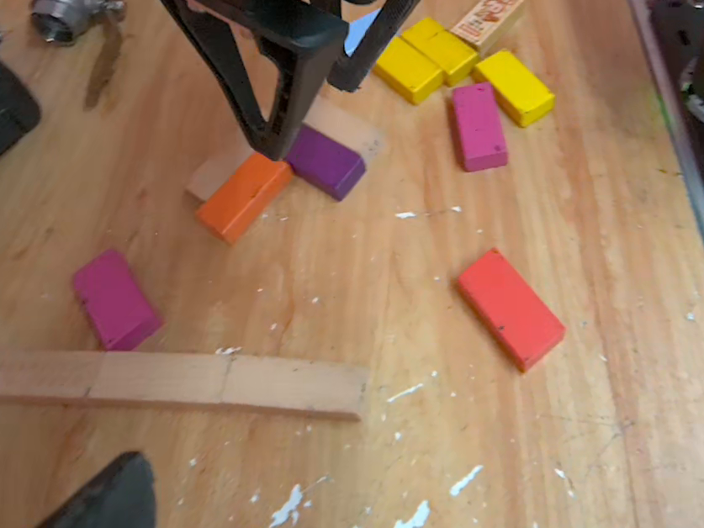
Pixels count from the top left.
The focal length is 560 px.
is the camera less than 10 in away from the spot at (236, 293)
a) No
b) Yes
a
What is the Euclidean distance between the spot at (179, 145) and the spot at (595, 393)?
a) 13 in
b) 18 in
a
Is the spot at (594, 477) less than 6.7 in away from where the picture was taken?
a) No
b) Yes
a
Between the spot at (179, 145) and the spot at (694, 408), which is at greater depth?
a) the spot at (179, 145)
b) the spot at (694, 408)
a
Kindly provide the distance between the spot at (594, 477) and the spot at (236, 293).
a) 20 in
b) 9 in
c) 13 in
b
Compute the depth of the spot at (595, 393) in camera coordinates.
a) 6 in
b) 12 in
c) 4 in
b
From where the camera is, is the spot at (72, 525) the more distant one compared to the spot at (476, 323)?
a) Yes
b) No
b
